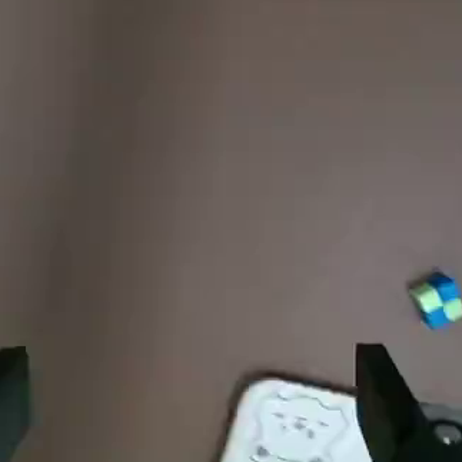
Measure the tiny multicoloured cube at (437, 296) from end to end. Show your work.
Actual span ≈ 5.0 cm
Edges: (428, 277), (450, 322)
Span in the image = √((450 − 428)² + (322 − 277)²) = 50 px
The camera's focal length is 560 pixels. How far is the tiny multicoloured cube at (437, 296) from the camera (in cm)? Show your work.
Distance = focal length × actual span ÷ span in the image = 560 × 5.0 ÷ 50 = 56.0 cm
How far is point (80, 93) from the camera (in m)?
0.533
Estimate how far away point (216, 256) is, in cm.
56.5
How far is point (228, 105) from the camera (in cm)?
54.8
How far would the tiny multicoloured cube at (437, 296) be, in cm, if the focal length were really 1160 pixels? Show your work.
Distance = focal length × actual span ÷ span in the image = 1160 × 5.0 ÷ 50 = 116.0 cm
